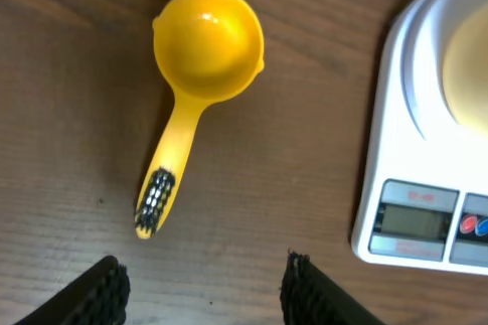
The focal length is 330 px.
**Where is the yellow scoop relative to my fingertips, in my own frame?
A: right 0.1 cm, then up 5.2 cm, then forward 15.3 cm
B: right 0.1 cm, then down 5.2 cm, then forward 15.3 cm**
A: right 0.1 cm, then up 5.2 cm, then forward 15.3 cm

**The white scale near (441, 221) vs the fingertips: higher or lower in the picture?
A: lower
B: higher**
B: higher

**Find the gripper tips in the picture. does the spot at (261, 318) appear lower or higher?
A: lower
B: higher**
A: lower

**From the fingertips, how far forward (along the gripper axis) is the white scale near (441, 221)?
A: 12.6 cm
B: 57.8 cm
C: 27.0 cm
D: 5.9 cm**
A: 12.6 cm

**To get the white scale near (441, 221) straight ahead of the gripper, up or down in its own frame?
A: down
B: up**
A: down

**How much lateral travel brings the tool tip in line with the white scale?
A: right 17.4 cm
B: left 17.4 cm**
A: right 17.4 cm

